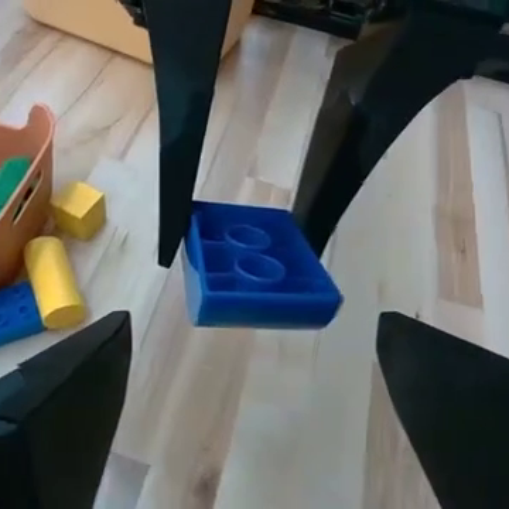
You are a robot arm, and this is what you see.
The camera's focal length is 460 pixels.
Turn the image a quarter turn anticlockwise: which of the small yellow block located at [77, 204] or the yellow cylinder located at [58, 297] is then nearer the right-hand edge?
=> the yellow cylinder
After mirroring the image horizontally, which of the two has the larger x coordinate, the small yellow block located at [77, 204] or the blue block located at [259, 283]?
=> the small yellow block
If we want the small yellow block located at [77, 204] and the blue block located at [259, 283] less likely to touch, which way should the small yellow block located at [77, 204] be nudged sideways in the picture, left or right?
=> left
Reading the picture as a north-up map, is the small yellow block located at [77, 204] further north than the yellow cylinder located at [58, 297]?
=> yes
